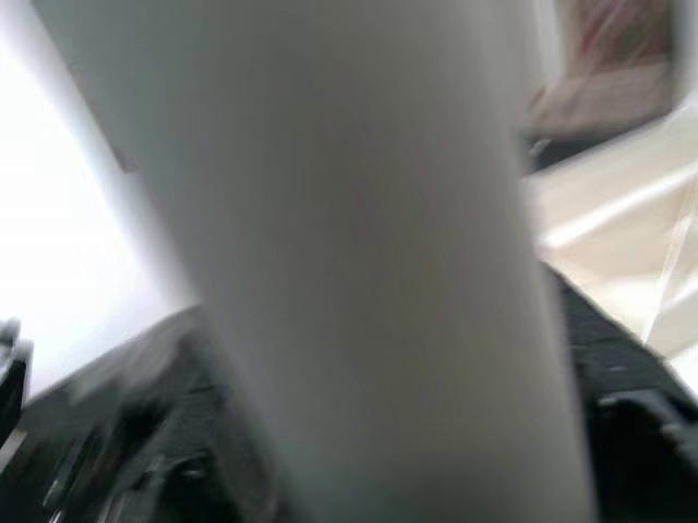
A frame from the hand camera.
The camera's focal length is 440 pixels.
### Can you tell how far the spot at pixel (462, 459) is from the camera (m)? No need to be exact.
0.06 metres.

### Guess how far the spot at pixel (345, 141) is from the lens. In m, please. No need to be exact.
0.05 metres.

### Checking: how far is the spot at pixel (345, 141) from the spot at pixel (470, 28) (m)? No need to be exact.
0.02 metres.

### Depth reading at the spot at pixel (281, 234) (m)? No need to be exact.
0.05 metres.

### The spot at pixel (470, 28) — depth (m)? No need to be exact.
0.05 metres.

